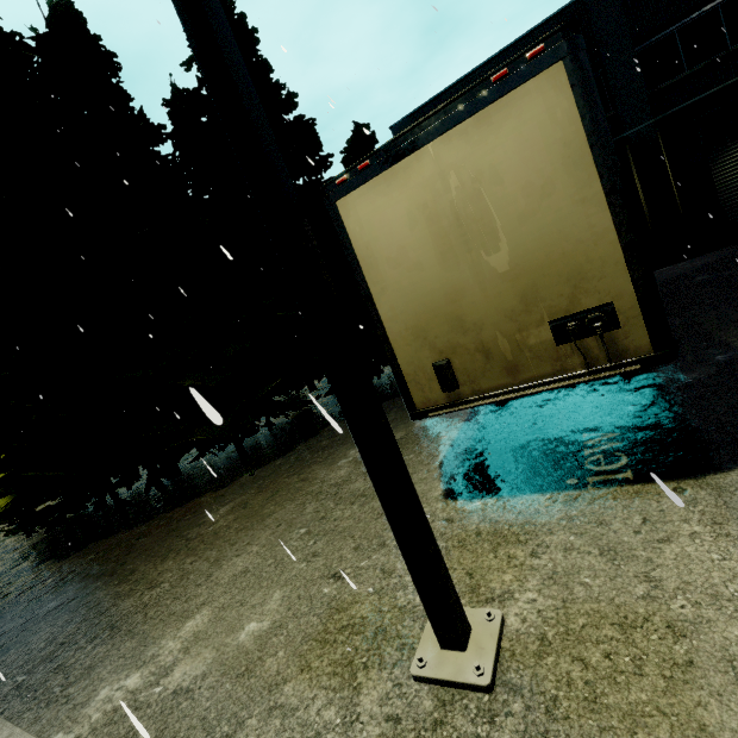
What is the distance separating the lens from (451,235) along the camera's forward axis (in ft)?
11.0

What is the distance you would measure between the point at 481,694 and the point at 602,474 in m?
2.38

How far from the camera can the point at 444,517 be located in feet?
13.3

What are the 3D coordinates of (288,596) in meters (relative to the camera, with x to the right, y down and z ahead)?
(-0.79, 2.25, 3.79)

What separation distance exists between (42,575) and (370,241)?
9.21 meters

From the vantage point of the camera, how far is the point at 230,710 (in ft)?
9.09

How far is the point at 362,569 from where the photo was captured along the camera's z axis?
3.74 meters

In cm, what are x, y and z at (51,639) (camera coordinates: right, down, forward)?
(-399, 340, 487)

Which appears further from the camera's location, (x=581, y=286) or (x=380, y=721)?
(x=581, y=286)

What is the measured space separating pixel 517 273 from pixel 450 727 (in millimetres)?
3088

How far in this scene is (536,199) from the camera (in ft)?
9.79

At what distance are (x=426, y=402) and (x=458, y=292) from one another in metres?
1.17

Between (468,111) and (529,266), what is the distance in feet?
4.33

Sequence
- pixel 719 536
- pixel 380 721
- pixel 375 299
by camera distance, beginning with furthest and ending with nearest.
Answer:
pixel 375 299 → pixel 719 536 → pixel 380 721

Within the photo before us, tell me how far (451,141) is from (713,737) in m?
3.87

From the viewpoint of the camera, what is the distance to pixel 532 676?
7.12 ft

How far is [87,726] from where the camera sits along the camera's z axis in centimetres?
317

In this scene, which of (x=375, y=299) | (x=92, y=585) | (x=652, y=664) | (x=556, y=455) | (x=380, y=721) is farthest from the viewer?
(x=92, y=585)

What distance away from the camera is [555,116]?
278 centimetres

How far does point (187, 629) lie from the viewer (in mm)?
3939

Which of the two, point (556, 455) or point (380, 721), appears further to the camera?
point (556, 455)

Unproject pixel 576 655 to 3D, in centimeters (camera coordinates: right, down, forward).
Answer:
(120, 164, 219)
